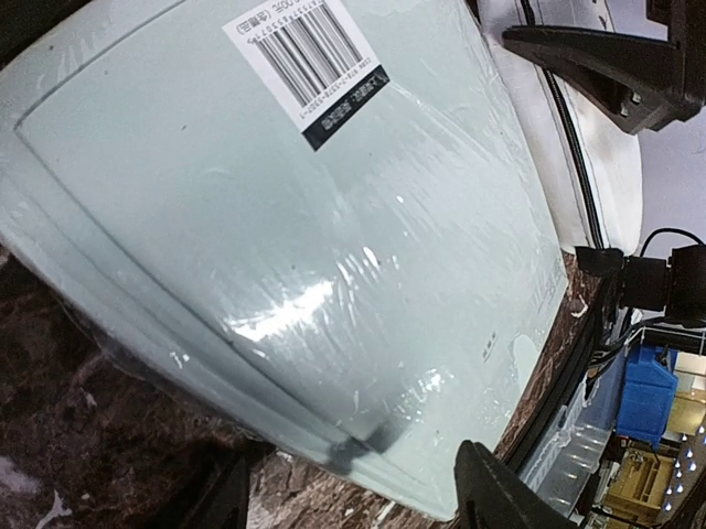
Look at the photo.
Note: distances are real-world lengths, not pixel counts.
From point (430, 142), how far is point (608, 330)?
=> About 37.8 cm apart.
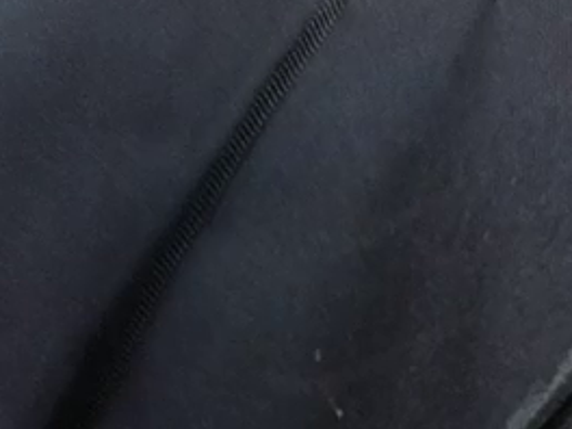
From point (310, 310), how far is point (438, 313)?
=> About 4.5 cm apart.
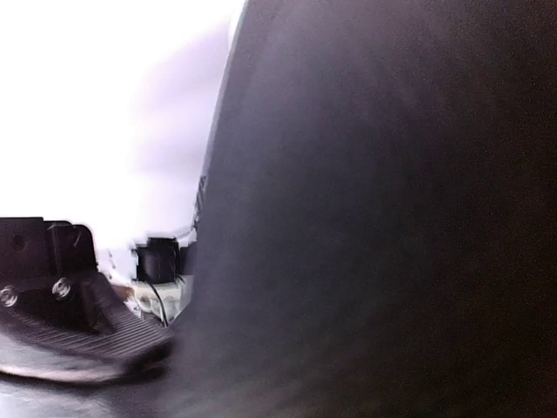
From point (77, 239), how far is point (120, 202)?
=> About 57.3 cm apart.
